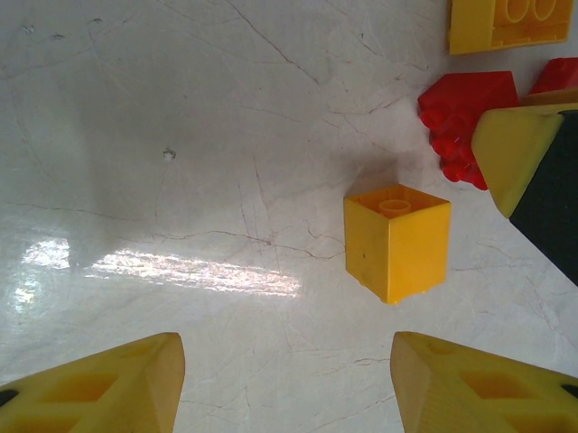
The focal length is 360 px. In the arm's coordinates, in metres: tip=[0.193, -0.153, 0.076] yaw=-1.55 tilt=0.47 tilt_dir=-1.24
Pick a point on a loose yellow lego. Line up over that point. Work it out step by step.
Loose yellow lego: at (397, 242)
Where the gripper would land: (220, 262)
Error right in the picture ≈ 0.061 m
Error up in the picture ≈ 0.010 m
Picture right, in the arm's axes = (cos(yaw), sin(yaw)) = (cos(-1.55), sin(-1.55)) = (0.021, -1.000)
Picture up, in the arm's axes = (-sin(yaw), cos(yaw)) = (1.000, 0.021)
Move = error right × picture right + error up × picture up = 0.061 × (0.021, -1.000) + 0.010 × (1.000, 0.021) = (0.011, -0.061) m
Target = tip + move = (0.193, -0.153) + (0.011, -0.061) = (0.204, -0.214) m
Length of the move = √(0.011² + (-0.061)²) = 0.062 m
Lined up before moving (within 0.02 m)? 0.062 ≥ 0.02, so no
